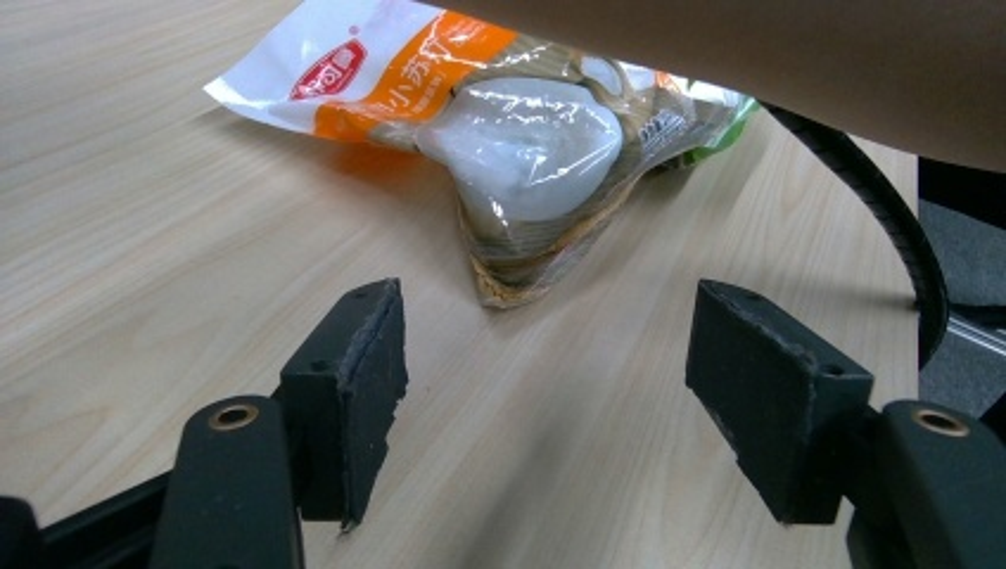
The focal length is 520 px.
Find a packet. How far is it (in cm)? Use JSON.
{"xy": [546, 122], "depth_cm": 22.5}
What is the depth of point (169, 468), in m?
0.148
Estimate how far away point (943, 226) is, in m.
1.384
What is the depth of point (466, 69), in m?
0.245
